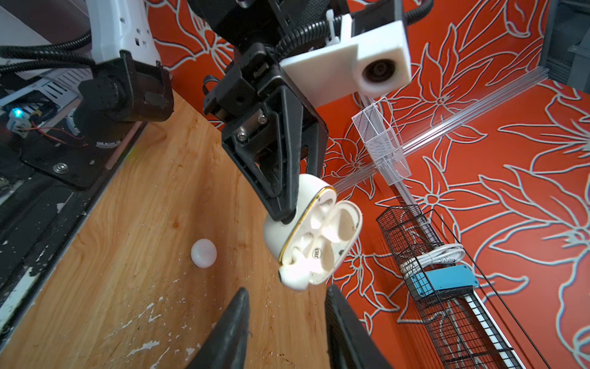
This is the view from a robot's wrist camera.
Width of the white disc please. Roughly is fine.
4 centimetres.
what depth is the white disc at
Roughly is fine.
37 centimetres.
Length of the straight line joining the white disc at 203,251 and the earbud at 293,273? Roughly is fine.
31 centimetres.
